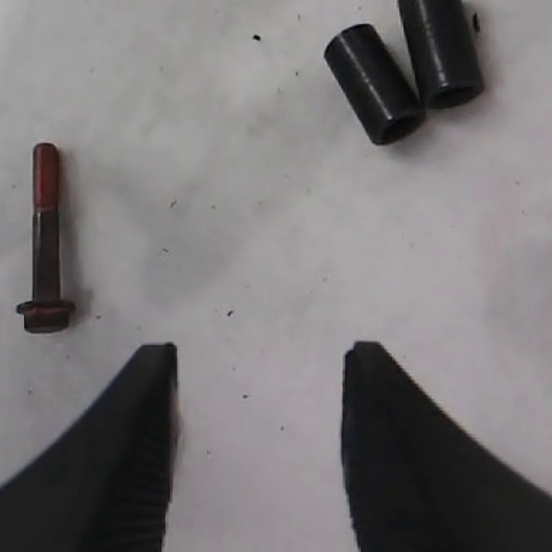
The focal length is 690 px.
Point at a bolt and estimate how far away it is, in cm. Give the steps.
Pixel: (47, 313)
Opposite edges: (46, 143), (46, 333)
Apparent size = 333 - 143 = 190 px
Real size ≈ 7.3 cm
Depth = focal length * real size / apparent size = 690 * 7.3 / 190 = 26.5 cm
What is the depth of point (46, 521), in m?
0.067
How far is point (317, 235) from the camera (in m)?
0.216
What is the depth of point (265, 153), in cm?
23.0
